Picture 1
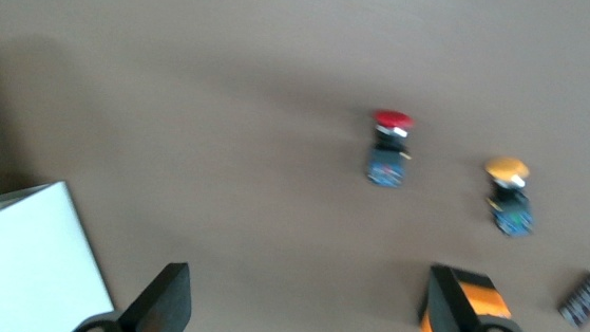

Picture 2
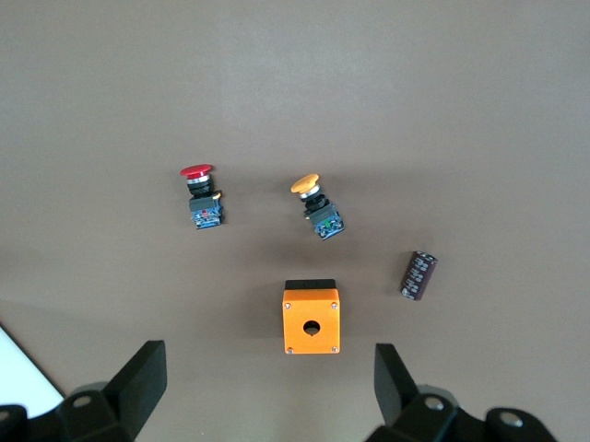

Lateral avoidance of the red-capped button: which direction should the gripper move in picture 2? Right.
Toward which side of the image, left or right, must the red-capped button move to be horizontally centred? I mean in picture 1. Left.
